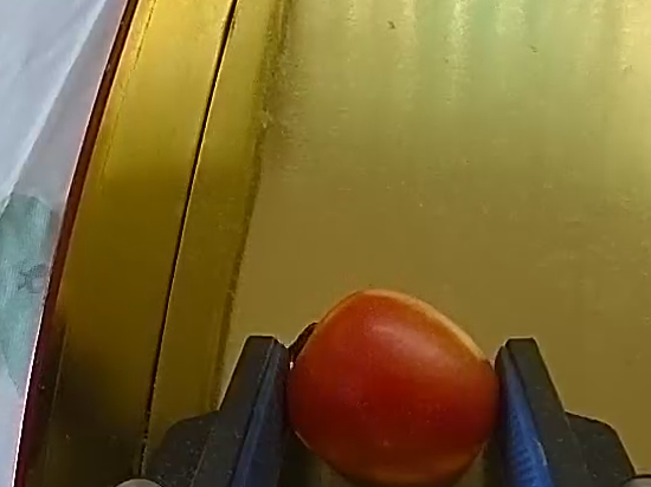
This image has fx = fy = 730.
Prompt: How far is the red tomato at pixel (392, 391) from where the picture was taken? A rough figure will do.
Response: Roughly 11 centimeters.

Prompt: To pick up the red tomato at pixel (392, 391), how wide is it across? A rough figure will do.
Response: I'd put it at 3 centimeters.

